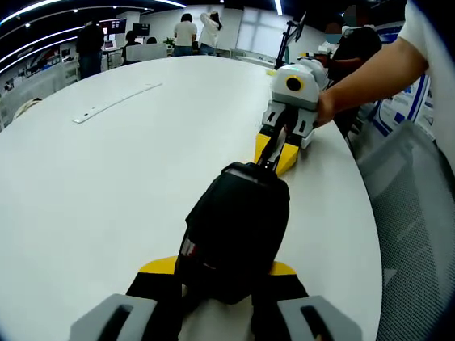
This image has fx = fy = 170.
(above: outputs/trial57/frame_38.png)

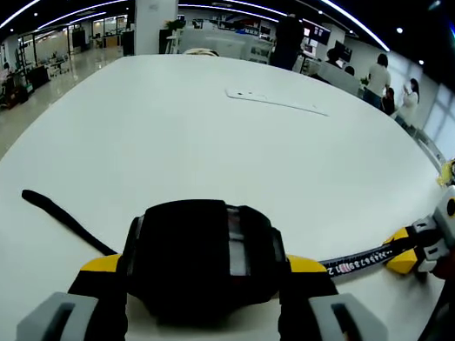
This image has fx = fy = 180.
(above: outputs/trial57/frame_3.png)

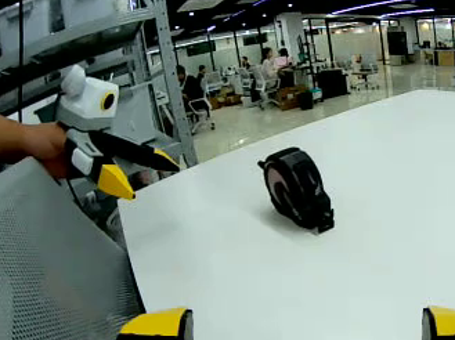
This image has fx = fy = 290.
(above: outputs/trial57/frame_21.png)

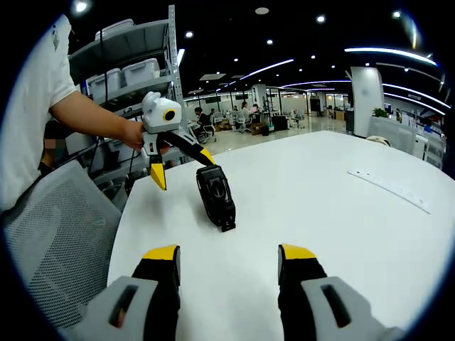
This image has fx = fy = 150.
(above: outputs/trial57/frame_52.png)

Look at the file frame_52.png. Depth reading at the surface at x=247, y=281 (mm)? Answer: 144 millimetres
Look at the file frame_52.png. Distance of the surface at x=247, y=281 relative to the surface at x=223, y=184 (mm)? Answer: 142 millimetres
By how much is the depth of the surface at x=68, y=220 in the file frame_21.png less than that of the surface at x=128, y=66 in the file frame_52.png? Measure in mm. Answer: 412 millimetres
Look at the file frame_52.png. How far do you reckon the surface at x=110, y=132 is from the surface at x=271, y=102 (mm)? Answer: 6067 millimetres
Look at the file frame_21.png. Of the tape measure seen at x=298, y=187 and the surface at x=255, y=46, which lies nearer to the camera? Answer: the tape measure seen at x=298, y=187
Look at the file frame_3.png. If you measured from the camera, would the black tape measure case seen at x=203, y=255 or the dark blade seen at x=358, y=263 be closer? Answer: the black tape measure case
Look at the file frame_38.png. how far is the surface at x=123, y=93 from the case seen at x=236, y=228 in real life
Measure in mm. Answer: 491 millimetres
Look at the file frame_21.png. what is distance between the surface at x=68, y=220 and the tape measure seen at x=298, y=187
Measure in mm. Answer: 283 millimetres
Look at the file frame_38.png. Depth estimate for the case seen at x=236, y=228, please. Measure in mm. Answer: 68 millimetres
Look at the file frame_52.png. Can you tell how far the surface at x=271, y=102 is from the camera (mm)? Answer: 5269 millimetres
